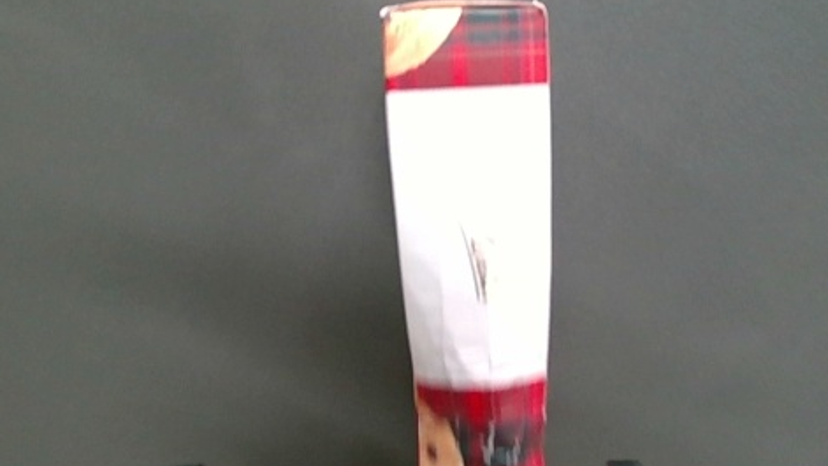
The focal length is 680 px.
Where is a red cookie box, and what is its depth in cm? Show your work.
Position in the image: (470, 343)
Endpoints: (408, 333), (547, 327)
Apparent span = sqrt((547 - 408)^2 + (333 - 327)^2) = 139 px
True span ≈ 3.8 cm
Depth = focal length * true span / apparent span = 680 * 3.8 / 139 = 18.6 cm
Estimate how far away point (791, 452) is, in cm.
27.3
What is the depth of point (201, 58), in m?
0.25
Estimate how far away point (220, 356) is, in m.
0.27
